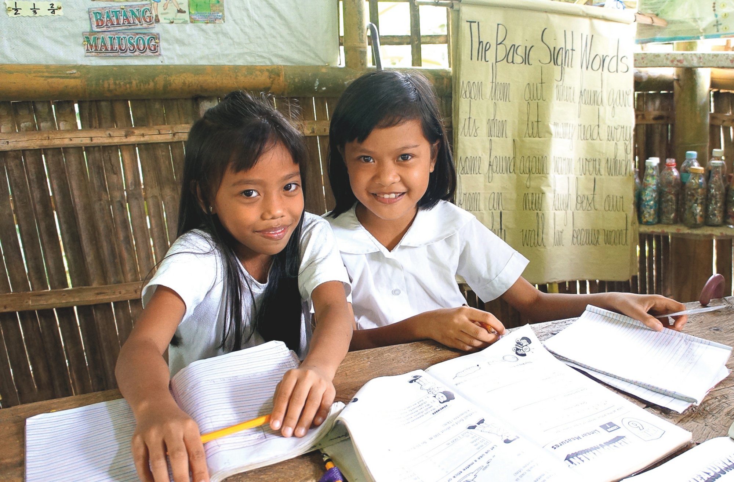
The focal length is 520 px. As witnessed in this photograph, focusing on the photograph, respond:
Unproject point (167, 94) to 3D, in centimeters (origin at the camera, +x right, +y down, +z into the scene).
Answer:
(-86, -63, 224)

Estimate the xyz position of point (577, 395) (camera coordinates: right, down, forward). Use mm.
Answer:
(346, 254, 855)

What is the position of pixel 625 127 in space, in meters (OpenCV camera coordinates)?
(1.17, -0.51, 2.34)

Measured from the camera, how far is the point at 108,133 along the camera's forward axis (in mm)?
2266

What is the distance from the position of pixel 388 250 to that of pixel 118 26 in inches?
60.4

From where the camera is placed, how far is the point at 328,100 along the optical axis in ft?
8.18

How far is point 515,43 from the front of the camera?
2.18 metres

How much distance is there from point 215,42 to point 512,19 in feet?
4.16

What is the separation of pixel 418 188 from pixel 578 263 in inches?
52.0

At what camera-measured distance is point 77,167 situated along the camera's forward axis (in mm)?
2291

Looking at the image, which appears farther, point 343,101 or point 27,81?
point 27,81

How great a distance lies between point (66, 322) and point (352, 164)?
1.84 m

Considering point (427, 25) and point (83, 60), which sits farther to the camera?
point (427, 25)

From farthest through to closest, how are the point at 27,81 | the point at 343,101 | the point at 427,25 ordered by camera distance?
1. the point at 427,25
2. the point at 27,81
3. the point at 343,101

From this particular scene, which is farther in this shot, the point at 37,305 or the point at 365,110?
the point at 37,305

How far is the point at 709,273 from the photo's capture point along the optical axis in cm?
259

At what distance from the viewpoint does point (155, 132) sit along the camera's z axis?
2318 mm

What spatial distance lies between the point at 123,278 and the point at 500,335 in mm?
1969

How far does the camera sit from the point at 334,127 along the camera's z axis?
147 centimetres

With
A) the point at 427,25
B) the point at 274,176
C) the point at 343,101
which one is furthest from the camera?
the point at 427,25

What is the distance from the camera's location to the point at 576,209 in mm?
2379

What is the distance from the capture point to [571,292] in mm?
2832

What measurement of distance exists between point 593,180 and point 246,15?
1.72 metres
